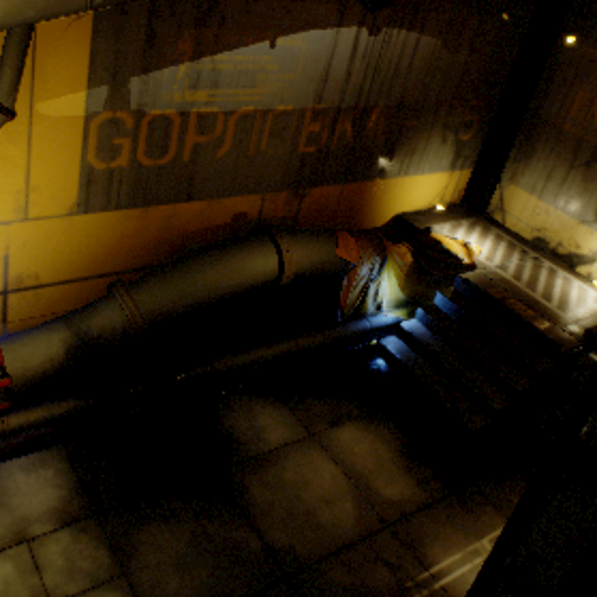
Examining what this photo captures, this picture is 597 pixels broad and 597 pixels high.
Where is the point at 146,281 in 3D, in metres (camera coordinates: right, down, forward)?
(-2.01, -0.25, 8.87)

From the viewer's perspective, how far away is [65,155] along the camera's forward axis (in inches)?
318

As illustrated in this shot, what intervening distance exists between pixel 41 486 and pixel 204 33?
224 inches

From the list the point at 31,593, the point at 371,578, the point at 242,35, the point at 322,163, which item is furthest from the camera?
the point at 322,163

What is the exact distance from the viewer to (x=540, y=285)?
1173 centimetres

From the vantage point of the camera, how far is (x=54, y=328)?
8.37 m

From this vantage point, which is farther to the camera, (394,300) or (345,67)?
(394,300)

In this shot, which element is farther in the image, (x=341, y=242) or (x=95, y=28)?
(x=341, y=242)

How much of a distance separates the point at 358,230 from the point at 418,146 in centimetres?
196

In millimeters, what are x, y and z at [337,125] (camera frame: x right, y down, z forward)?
(578, -2744, 10570)

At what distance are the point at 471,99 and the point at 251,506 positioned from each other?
26.4 ft

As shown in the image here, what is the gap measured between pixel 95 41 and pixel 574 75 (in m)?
8.29

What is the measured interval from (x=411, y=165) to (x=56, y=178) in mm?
6552

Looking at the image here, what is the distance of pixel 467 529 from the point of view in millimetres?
8730

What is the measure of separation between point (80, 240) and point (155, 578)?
426cm

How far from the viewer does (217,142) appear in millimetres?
9359

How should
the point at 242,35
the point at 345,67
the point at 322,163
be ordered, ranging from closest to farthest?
the point at 242,35 < the point at 345,67 < the point at 322,163

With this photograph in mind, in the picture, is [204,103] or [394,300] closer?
[204,103]

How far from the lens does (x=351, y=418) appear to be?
980 centimetres

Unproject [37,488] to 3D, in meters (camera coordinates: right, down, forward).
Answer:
(-2.90, 2.06, 7.61)

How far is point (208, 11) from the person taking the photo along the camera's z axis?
809 cm

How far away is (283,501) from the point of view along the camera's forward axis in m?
8.35

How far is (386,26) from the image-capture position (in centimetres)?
999
